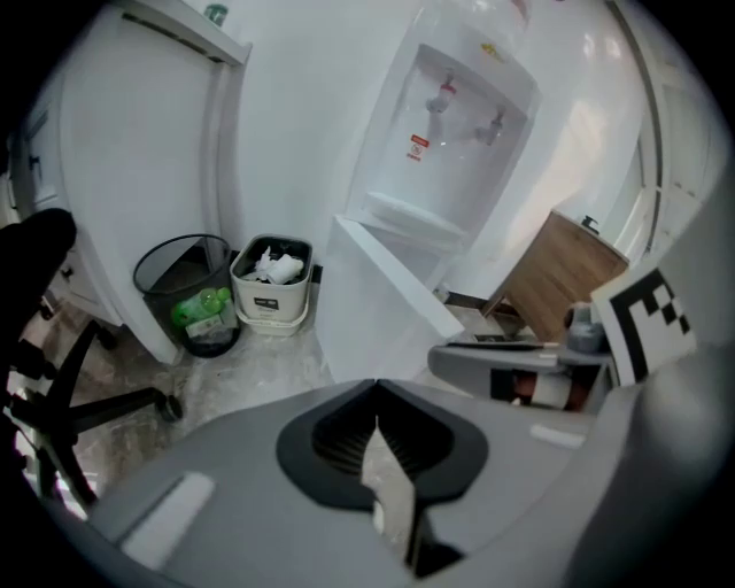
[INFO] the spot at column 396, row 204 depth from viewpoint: 28.3 cm.
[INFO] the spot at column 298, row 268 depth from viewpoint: 47.1 cm.
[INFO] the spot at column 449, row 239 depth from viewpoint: 32.7 cm.
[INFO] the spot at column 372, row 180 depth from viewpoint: 26.9 cm.
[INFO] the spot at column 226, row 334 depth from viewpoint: 40.6 cm.
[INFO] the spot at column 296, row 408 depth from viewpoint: 6.7 cm.
